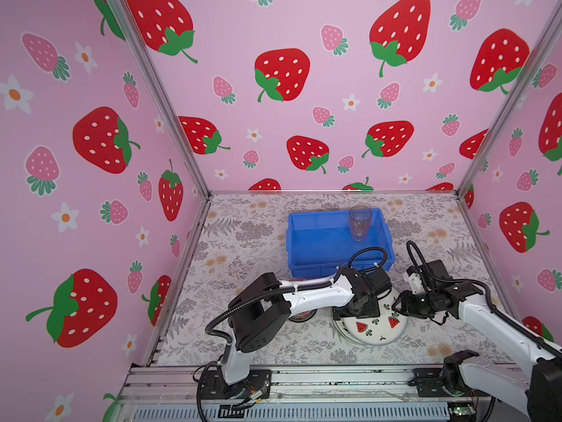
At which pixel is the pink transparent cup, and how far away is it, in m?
(360, 216), 1.048 m
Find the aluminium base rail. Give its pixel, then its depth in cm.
(148, 393), 74.3 cm
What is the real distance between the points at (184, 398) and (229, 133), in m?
0.882
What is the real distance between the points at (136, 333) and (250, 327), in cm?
56.7
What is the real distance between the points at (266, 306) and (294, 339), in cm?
14.7
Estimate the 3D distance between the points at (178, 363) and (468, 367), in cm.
79.0
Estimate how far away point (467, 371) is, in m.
0.626
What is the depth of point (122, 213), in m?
0.752
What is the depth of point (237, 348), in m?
0.498
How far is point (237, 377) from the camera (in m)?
0.624
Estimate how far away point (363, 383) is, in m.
0.773
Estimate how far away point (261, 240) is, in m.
1.078
